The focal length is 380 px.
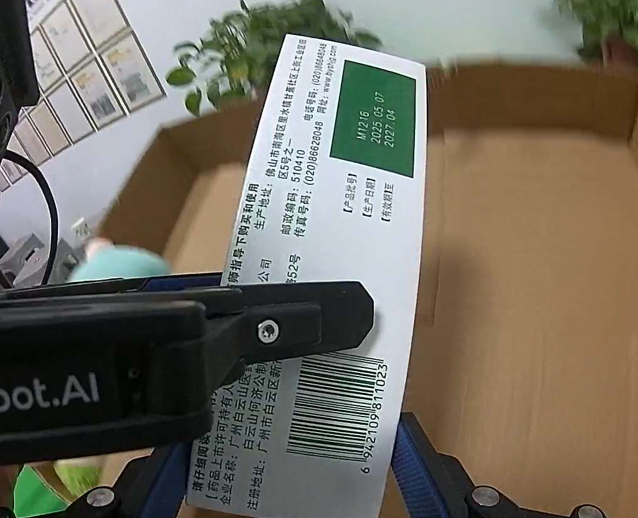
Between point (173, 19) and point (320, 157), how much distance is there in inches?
45.97

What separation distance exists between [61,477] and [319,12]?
1.035 meters

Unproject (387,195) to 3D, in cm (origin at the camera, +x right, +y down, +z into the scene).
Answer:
(2.5, -2.4, 13.8)

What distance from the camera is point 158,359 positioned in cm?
5.9

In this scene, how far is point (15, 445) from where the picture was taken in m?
0.041

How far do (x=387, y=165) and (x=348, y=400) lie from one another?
0.087 metres

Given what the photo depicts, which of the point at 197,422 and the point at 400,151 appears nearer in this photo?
the point at 197,422

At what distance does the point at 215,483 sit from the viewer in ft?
0.327

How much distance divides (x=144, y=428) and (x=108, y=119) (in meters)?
1.602

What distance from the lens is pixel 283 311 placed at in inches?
3.64

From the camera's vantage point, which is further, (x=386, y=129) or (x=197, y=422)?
(x=386, y=129)

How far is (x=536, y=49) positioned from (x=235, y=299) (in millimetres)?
1020

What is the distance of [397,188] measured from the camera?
0.457 feet

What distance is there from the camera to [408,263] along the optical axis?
0.427ft

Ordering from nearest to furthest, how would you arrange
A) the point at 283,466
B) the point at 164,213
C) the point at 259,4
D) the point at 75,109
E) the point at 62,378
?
the point at 62,378 < the point at 283,466 < the point at 164,213 < the point at 259,4 < the point at 75,109

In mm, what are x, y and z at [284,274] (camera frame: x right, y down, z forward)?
(-11, 5, 122)

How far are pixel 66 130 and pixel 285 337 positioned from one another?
1.819 meters

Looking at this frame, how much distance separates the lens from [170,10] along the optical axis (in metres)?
0.926

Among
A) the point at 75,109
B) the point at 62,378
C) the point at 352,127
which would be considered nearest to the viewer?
the point at 62,378

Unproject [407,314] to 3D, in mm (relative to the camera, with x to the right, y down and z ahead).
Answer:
(29, 18, 123)

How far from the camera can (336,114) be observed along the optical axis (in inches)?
5.56

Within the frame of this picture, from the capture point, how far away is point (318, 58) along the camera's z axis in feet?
0.483

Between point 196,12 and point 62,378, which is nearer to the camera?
point 62,378
